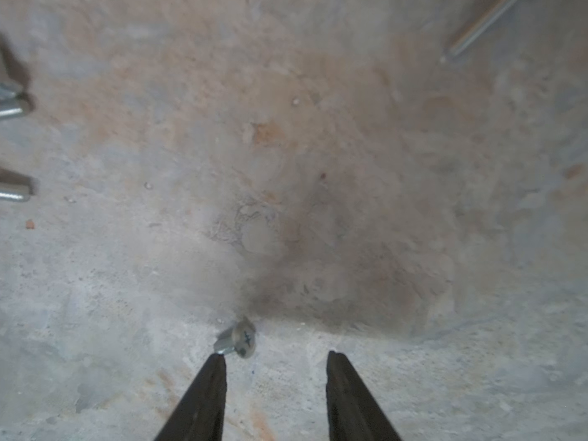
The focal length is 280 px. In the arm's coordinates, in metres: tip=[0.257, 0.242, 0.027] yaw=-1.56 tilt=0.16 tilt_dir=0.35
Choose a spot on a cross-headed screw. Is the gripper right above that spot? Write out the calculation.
Cross-headed screw: at (241, 339)
Where the gripper would land: (280, 333)
Error right in the picture ≈ -0.015 m
Error up in the picture ≈ -0.002 m
Picture right, in the arm's axes = (cos(yaw), sin(yaw)) = (cos(-1.56), sin(-1.56)) = (0.011, -1.000)
Picture up, in the arm's axes = (-sin(yaw), cos(yaw)) = (1.000, 0.011)
Move = error right × picture right + error up × picture up = -0.015 × (0.011, -1.000) + (-0.002) × (1.000, 0.011) = (-0.002, 0.015) m
Goal = tip + move = (0.257, 0.242) + (-0.002, 0.015) = (0.255, 0.257) m
Length of the move = √((-0.002)² + 0.015²) = 0.015 m
Lined up (within 0.02 m)? 0.015 < 0.02, so yes
